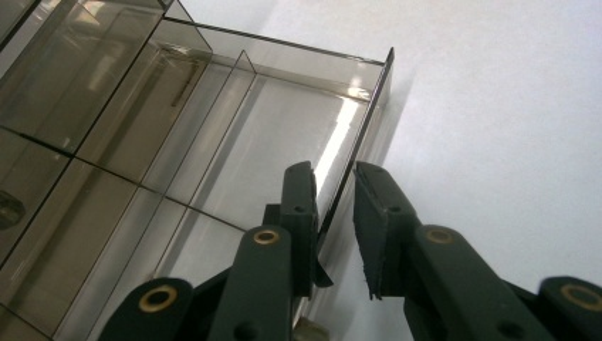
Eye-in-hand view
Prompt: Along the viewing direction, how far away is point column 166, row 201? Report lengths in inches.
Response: Roughly 5.6 in from the viewpoint.

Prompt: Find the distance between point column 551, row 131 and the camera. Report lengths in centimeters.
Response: It's roughly 11.7 cm from the lens.

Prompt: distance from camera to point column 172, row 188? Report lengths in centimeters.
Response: 14.5 cm from the camera.

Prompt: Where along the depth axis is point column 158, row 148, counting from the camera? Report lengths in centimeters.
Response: I'd say 15.4 cm.

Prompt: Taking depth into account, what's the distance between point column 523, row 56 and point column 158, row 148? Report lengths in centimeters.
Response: About 17.2 cm.

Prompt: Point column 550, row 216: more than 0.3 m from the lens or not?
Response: no

